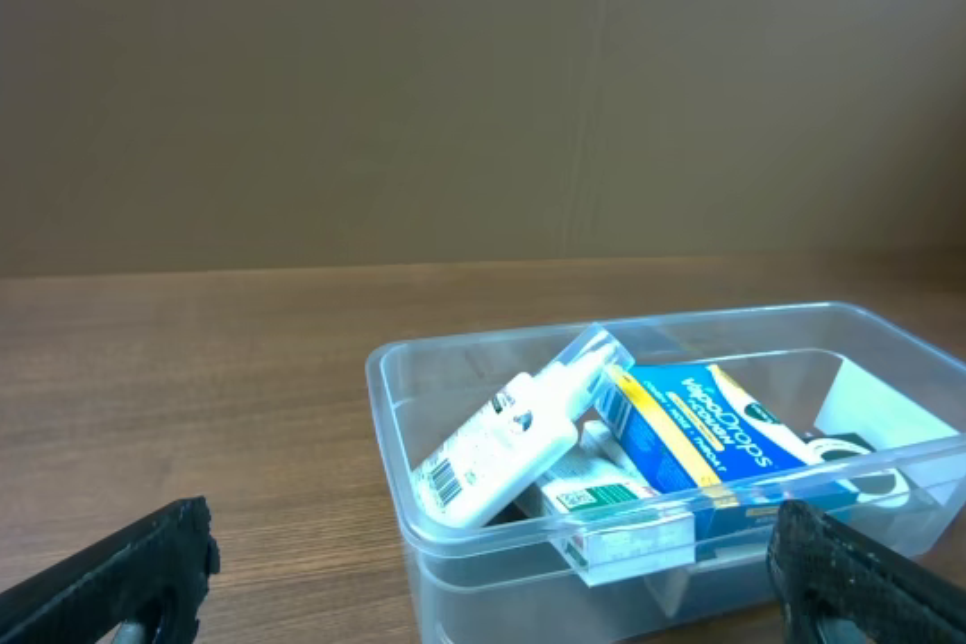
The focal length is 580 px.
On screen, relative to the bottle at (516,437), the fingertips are lower.
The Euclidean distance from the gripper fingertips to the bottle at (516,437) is 178 mm.
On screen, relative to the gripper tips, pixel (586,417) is higher.
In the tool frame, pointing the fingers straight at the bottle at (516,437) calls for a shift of 10 mm to the right and 95 mm down.
